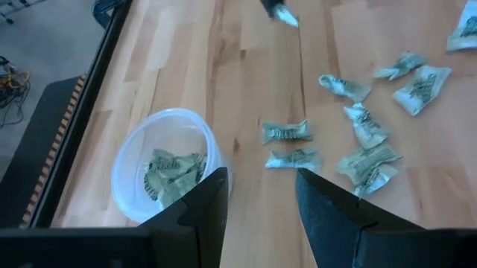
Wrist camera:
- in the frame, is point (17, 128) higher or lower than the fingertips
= higher
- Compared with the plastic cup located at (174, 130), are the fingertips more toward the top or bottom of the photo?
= bottom
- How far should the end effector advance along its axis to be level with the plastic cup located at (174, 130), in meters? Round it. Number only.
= 0.14
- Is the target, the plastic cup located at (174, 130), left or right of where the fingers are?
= left
